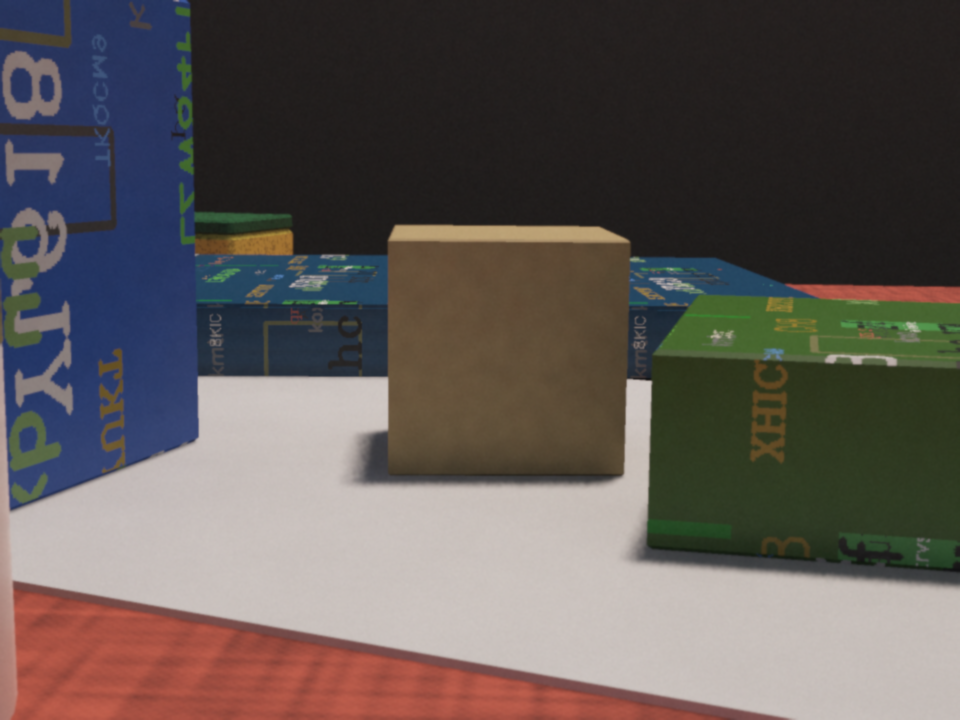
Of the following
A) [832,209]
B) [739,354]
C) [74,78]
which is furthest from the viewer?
[832,209]

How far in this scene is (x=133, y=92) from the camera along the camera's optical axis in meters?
0.251

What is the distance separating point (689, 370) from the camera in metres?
0.201

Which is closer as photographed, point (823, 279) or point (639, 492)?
point (639, 492)

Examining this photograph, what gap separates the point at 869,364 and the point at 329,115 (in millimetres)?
699

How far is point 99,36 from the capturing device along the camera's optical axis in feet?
0.786

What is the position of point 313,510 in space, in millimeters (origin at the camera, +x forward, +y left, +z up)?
(228, 28, -25)

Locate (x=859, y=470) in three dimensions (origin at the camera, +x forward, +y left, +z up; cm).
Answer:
(19.7, -5.5, -1.6)

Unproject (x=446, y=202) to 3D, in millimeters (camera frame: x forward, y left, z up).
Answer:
(863, 21, 100)

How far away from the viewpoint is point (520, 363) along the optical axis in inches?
9.82

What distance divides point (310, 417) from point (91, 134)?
0.297 ft

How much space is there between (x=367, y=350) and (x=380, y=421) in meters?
0.060

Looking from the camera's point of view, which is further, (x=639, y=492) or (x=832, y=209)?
(x=832, y=209)

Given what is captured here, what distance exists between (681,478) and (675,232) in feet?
2.184

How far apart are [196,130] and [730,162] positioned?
0.337 meters

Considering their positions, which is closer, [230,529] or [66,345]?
[230,529]

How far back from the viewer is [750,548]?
20.3cm

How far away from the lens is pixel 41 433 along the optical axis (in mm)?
231

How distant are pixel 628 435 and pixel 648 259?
0.780ft

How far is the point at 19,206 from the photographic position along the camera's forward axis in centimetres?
22.2

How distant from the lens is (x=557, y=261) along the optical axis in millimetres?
247

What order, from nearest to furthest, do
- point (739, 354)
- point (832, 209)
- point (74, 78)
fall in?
point (739, 354) < point (74, 78) < point (832, 209)

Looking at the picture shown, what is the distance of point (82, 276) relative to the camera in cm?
23.9
